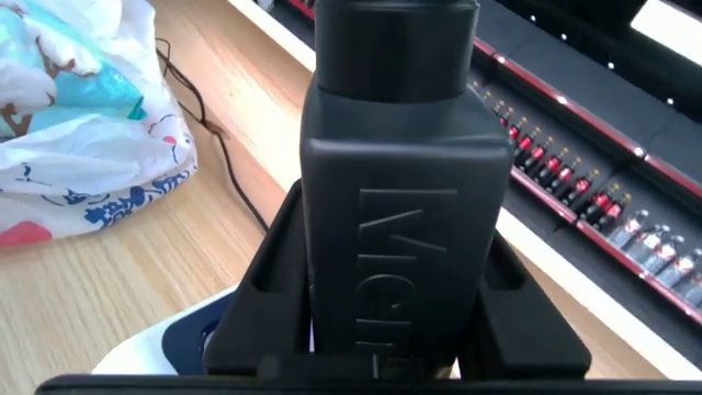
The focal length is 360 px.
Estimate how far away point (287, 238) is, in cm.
9.5
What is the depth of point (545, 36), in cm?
216.8
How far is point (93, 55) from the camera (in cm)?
26.7
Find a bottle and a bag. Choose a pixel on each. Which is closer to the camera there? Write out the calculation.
Bottle: pixel (627, 230), depth ≈ 172.0 cm
Bag: pixel (101, 159), depth ≈ 23.9 cm
Compare the depths: 23.9 < 172.0
Closer: bag
